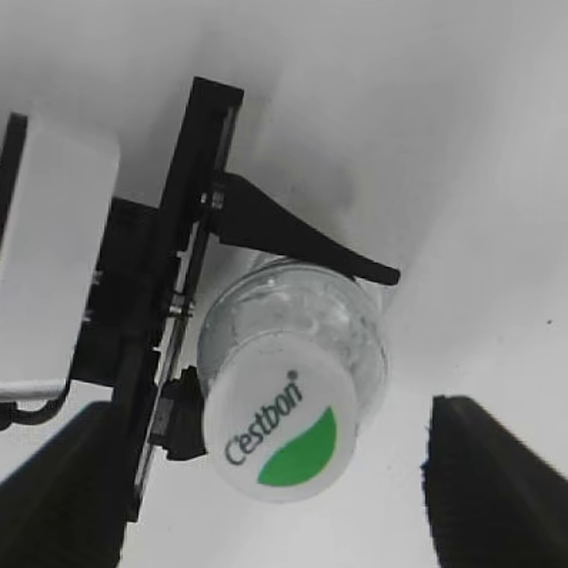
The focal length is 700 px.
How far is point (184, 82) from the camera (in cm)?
33.5
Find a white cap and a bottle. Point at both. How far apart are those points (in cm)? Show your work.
White cap: pixel (280, 413), depth ≈ 15.3 cm
Bottle: pixel (290, 348), depth ≈ 15.8 cm
Difference across the image ≈ 1.4 cm
Depth difference = 15.8 − 15.3 = 0.5 cm
Total distance = √(difference across the image² + depth difference²) = √(1.4² + 0.5²) = 1.5 cm
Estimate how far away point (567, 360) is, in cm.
33.0
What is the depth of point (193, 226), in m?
0.270
